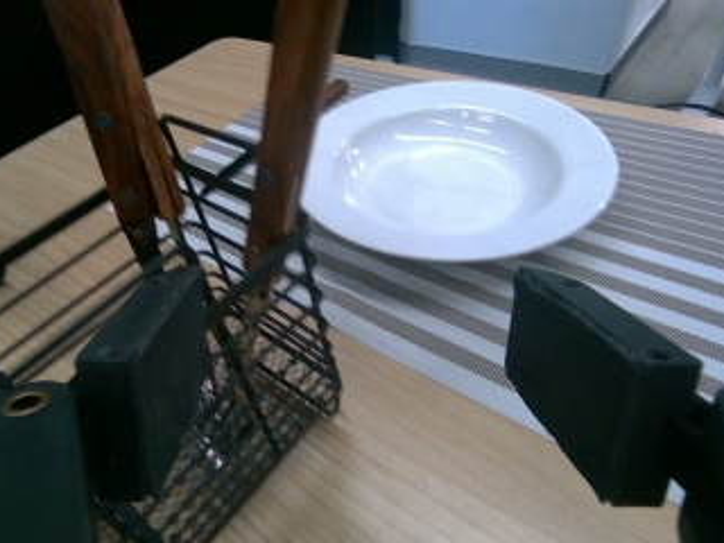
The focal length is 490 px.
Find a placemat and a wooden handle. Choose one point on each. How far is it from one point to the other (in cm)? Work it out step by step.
Placemat: at (686, 250), depth ≈ 29.3 cm
Wooden handle: at (89, 23), depth ≈ 15.4 cm
Difference across the image ≈ 30.1 cm
Depth difference = 29.3 - 15.4 = 13.9 cm
Straight-line distance = √(difference across the image² + depth difference²) = √(30.1² + 13.9²) = 33.2 cm
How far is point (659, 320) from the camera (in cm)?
26.1
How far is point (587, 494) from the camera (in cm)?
20.7
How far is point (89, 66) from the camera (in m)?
0.158
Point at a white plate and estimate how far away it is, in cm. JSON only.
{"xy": [462, 170], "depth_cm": 36.6}
